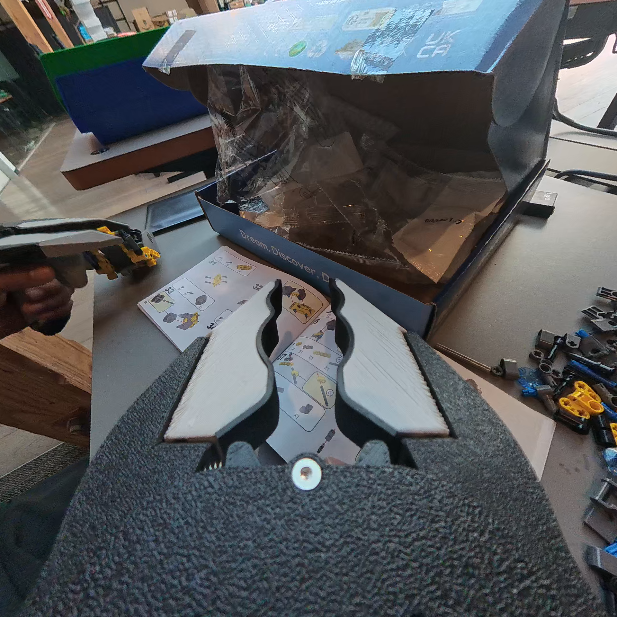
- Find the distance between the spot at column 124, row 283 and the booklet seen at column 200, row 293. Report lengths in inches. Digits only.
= 5
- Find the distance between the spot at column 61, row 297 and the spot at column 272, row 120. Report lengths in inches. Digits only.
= 12
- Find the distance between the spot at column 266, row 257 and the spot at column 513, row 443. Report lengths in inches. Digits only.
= 11
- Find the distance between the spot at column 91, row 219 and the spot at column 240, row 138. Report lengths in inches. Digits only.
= 7
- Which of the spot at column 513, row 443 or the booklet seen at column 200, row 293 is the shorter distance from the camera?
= spot at column 513, row 443
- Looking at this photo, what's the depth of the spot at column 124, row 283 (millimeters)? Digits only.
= 336
